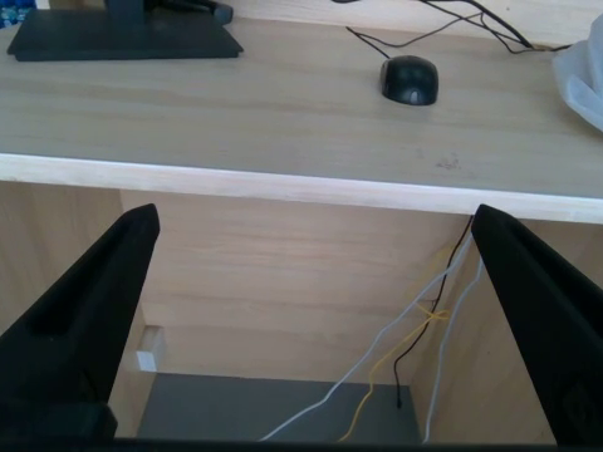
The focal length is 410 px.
> Depth order question: does point (410, 186) come after point (525, 293) going away from the camera?
(A) No (B) Yes
(B)
> Check whether the distance from the camera to point (94, 259) is below 0.2 m.
(A) Yes (B) No
(A)
> Tell me: point (142, 224) or point (303, 191), which is nearer the camera?
(A) point (303, 191) (B) point (142, 224)
(B)
> From point (525, 293), how far is point (303, 191)?
(A) 0.157 m (B) 0.094 m (C) 0.262 m
(A)
> How far away does point (182, 359) sit from the point where this was shot?
(A) 1.118 m (B) 0.662 m
(A)
> What is the distance between the camera and point (91, 185)?
(A) 0.132 m (B) 0.243 m (C) 0.449 m
(B)
